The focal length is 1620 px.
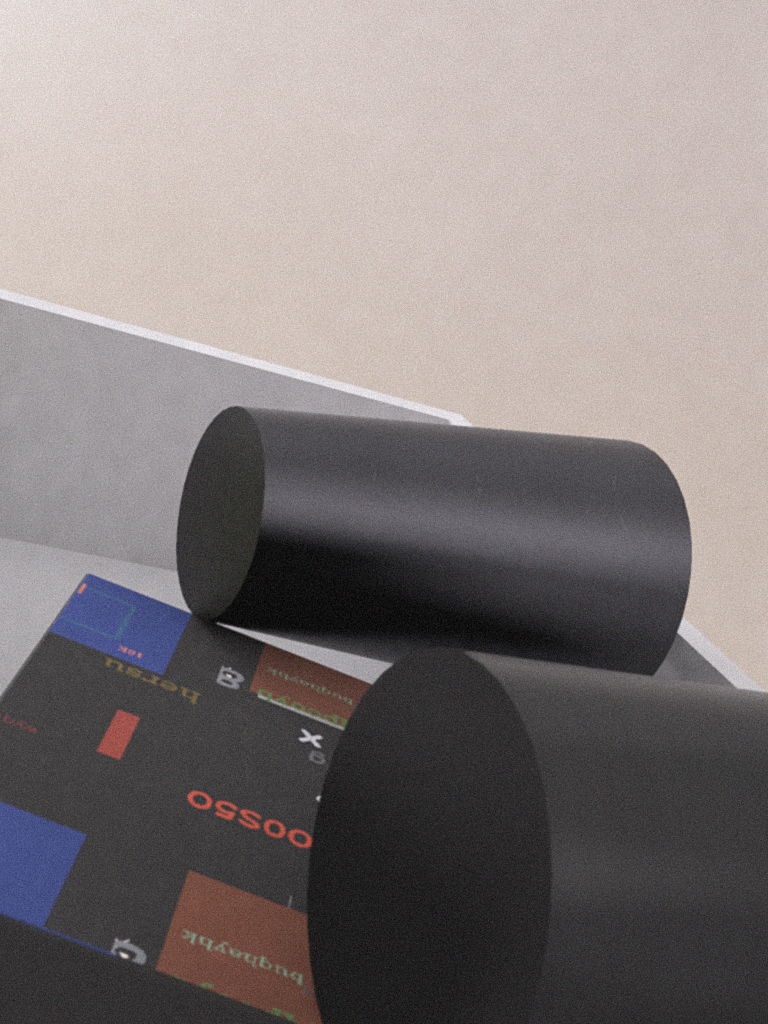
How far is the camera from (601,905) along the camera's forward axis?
0.662 ft

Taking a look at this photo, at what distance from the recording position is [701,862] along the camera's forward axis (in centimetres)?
21.1

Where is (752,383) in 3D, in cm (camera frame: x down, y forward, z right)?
(-6.6, 83.0, 18.8)

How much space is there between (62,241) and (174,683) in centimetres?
58.3

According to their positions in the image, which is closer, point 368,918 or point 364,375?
point 368,918

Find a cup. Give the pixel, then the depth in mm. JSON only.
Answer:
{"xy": [434, 539], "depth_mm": 356}

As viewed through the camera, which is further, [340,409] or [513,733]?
[340,409]

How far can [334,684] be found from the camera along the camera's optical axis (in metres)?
0.36

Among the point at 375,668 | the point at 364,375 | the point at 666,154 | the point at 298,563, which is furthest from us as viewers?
the point at 364,375

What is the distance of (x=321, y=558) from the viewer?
1.137 ft

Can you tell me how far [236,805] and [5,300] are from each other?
0.22m

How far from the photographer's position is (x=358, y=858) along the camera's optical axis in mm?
242

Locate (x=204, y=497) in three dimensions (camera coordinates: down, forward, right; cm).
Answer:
(-0.3, 37.0, -4.1)

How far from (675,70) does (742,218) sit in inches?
3.15

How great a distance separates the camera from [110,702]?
1.023 ft

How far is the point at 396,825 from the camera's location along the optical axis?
23.4 cm

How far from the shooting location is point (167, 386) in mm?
490

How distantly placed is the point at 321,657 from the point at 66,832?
0.24 meters
